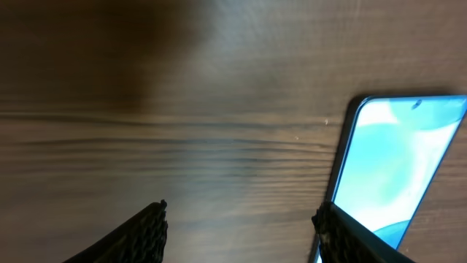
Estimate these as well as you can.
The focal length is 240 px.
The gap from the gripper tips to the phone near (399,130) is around 11.4 cm.
